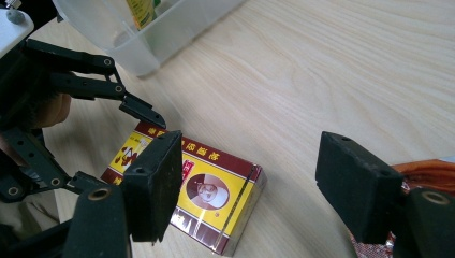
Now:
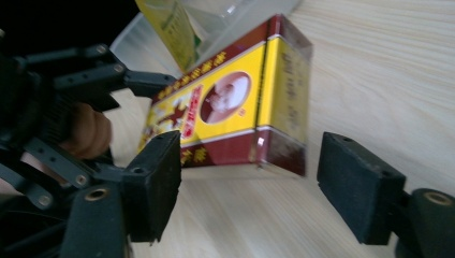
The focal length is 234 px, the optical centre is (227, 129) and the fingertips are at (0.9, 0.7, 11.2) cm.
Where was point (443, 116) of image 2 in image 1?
[369, 104]
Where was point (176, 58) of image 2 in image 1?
[132, 9]
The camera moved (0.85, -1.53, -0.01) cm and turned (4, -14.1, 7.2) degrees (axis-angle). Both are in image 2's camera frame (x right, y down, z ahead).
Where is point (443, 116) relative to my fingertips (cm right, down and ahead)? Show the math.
In image 1: (369, 104)
Lens distortion: small
With the camera's turn undone = (369, 104) rotated by (-4, 14.1, -7.2) degrees = (457, 92)
Shift in y = 92 − 116 = -24 px
Pixels from centre = 92 − 129 = -37 px
Depth = (focal length × move down − pixels from centre × move ahead) ÷ shift = (234 × (-1.53) − (-37) × (-0.01)) ÷ (-24) = (-358.02 − 0.37) ÷ (-24) = -358.39 ÷ (-24) = 14.9 cm
Right of the camera = (x − centre x) × depth ÷ focal length = (443 − 227) × 14.9 ÷ 234 = 13.8 cm
Down from the camera = (y − centre y) × depth ÷ focal length = (116 − 129) × 14.9 ÷ 234 = -0.8 cm
Offset = (right, down, depth) − fingertips = (13.8, -0.8, 14.9) − (0.9, 0.7, 11.2) = (12.9, -1.5, 3.7) cm
Between the fingers? no
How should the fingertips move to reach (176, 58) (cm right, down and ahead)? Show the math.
In image 1: (132, 9)
Lens distortion: small
With the camera's turn undone = (132, 9) rotated by (-4, 14.1, -7.2) degrees = (184, 44)
Shift in y = 44 − 58 = -14 px
Pixels from centre = 44 − 129 = -85 px
Depth = (focal length × move down − pixels from centre × move ahead) ÷ shift = (234 × (-1.53) − (-85) × (-0.01)) ÷ (-14) = (-358.02 − 0.85) ÷ (-14) = -358.87 ÷ (-14) = 25.6 cm
Right of the camera = (x − centre x) × depth ÷ focal length = (176 − 227) × 25.6 ÷ 234 = -5.6 cm
Down from the camera = (y − centre y) × depth ÷ focal length = (58 − 129) × 25.6 ÷ 234 = -7.8 cm
Offset = (right, down, depth) − fingertips = (-5.6, -7.8, 25.6) − (0.9, 0.7, 11.2) = (-6.5, -8.5, 14.4) cm
Between the fingers? no
